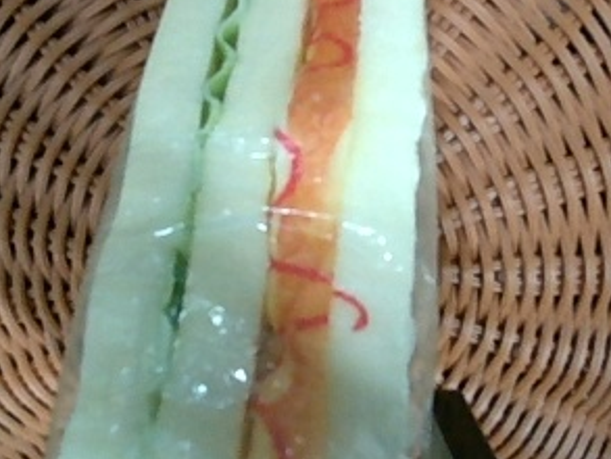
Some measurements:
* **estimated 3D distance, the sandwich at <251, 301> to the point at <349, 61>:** 46 mm
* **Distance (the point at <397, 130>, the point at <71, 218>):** 103 mm
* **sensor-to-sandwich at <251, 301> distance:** 117 mm
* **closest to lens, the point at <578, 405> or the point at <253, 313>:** the point at <253, 313>
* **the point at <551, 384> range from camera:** 213 mm
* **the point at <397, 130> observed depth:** 130 mm
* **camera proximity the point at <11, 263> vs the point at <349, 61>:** the point at <349, 61>
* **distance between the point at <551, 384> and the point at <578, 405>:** 10 mm
